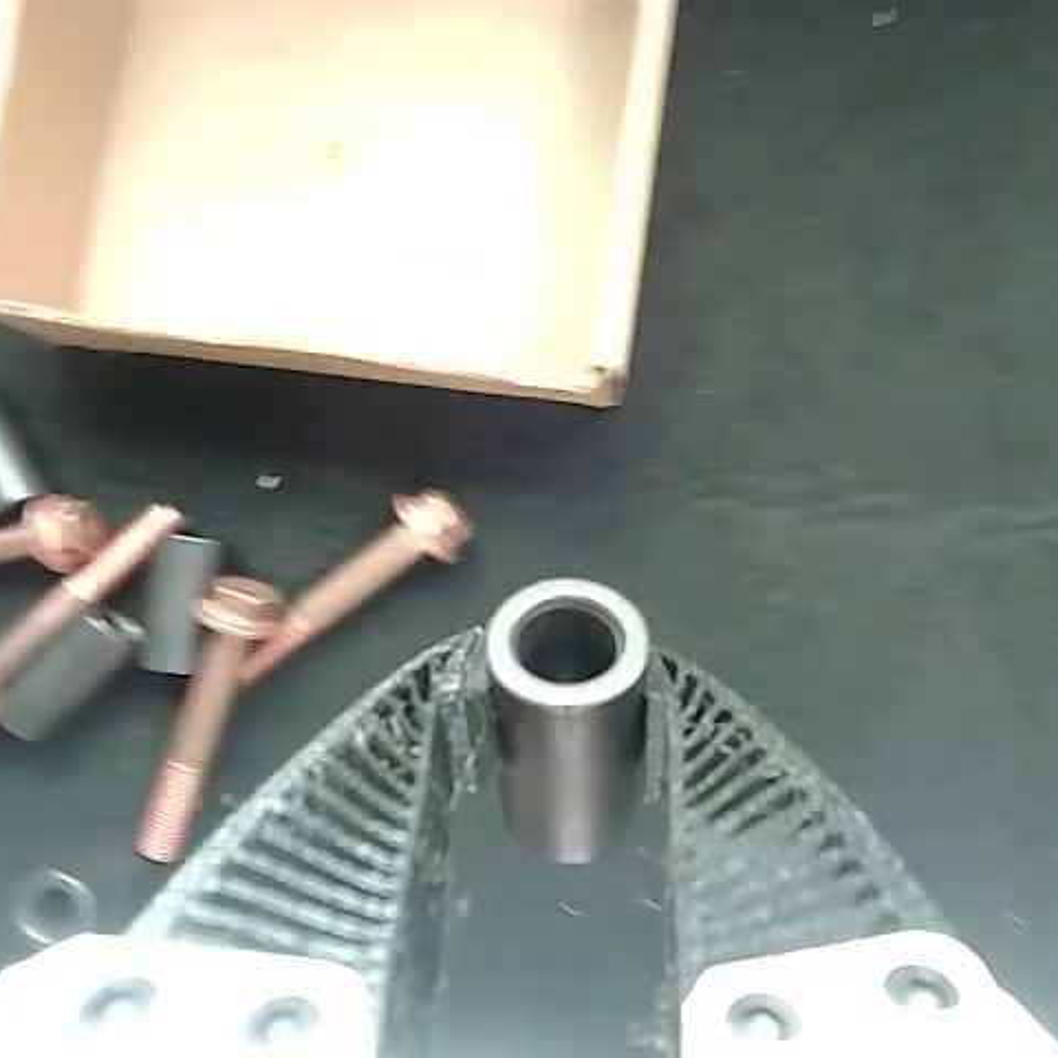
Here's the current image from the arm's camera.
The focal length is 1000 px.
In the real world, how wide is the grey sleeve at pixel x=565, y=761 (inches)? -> about 0.7 inches
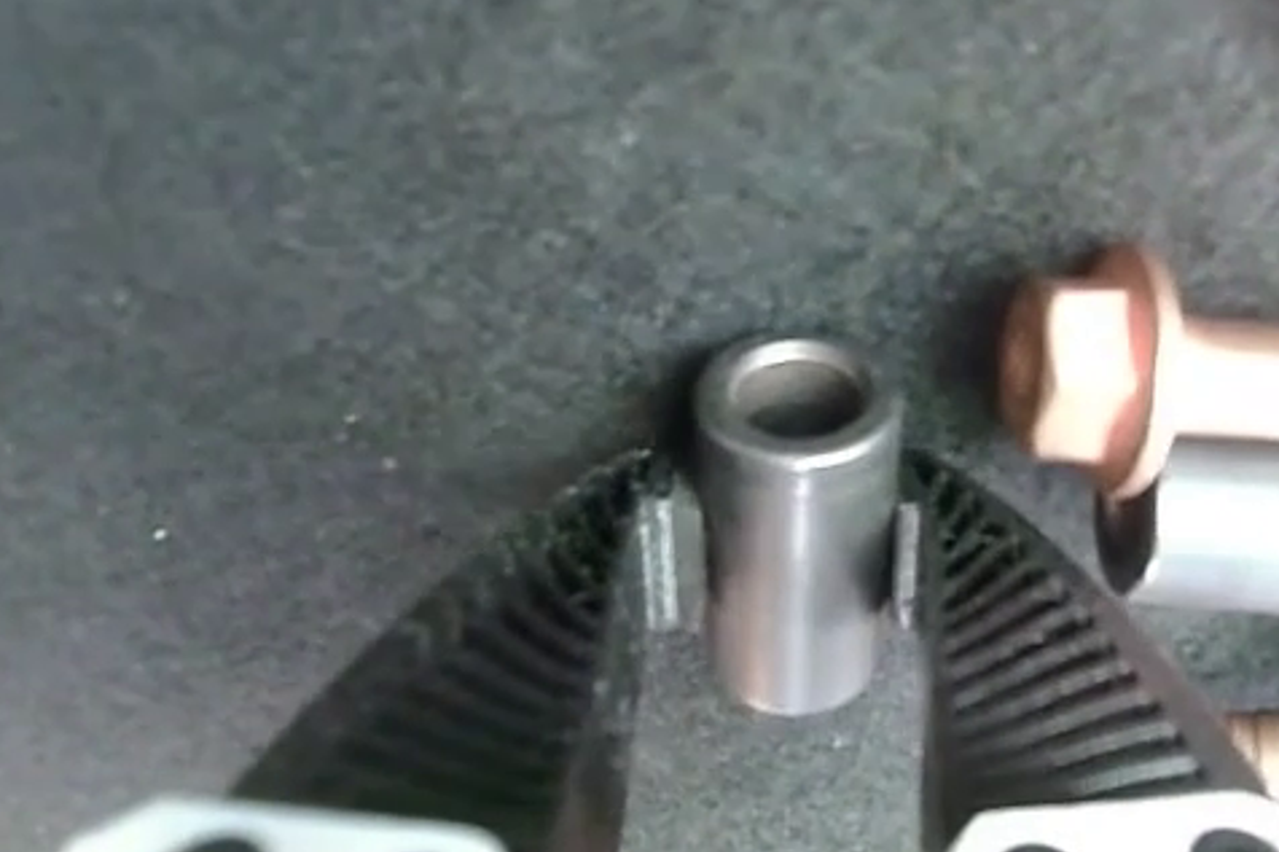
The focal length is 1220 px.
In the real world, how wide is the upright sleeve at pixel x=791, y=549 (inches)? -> about 0.8 inches
